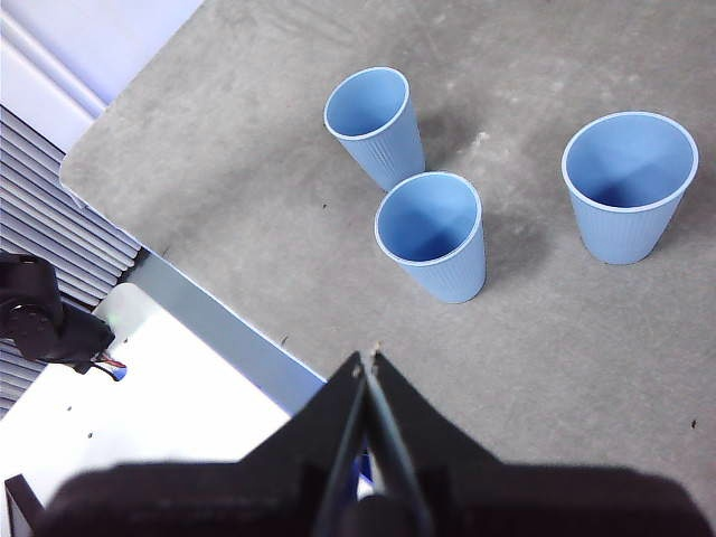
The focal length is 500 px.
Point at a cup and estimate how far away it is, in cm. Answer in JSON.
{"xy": [369, 112], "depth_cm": 50.7}
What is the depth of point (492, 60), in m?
0.570
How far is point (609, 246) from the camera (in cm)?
39.1
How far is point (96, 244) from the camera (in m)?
1.586
